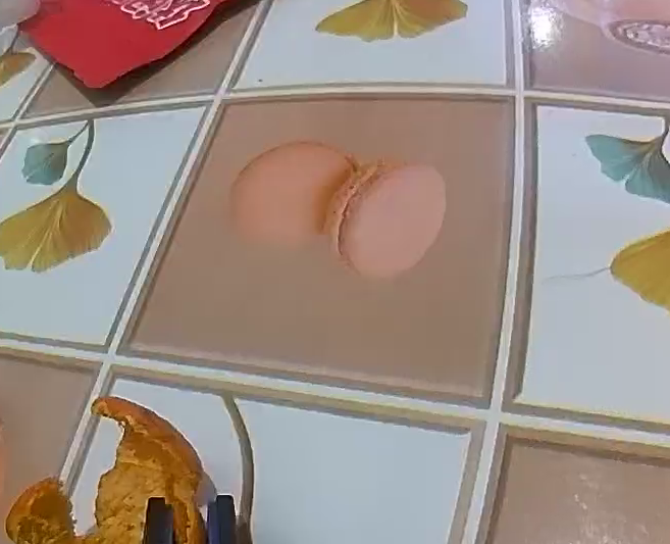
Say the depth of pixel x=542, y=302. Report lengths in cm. 13.5 centimeters
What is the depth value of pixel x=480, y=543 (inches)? 4.3 inches
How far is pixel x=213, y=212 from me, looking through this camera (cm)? 17.3 centimeters
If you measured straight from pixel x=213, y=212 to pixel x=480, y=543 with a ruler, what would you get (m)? 0.111 meters
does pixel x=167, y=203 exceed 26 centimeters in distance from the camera nope
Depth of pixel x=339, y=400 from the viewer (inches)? 5.2 inches
